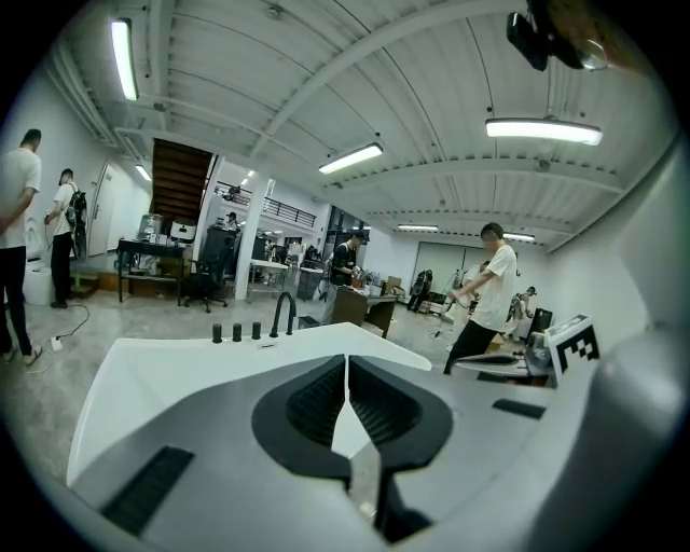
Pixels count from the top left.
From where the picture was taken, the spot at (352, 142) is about 2.09 m away.
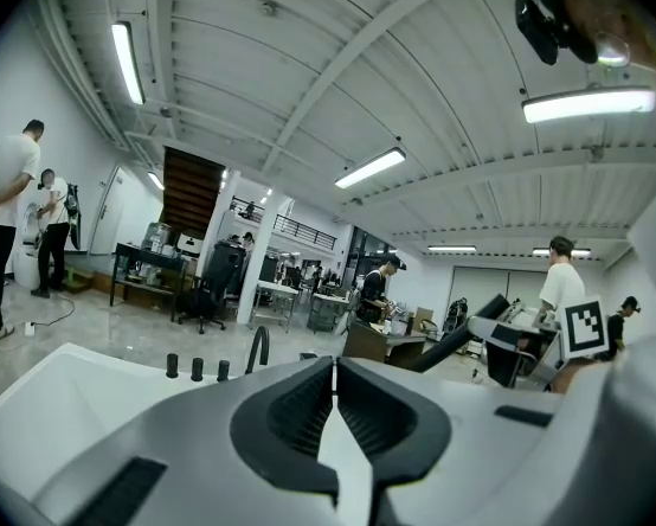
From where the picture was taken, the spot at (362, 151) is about 2.24 m away.
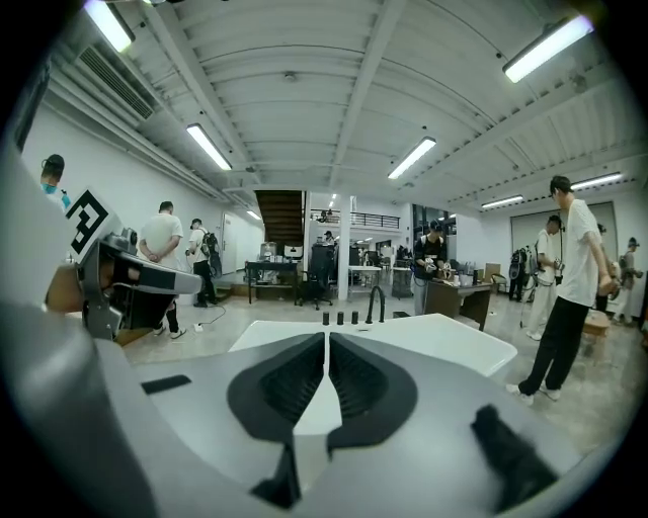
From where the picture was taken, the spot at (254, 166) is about 2.77 m away.
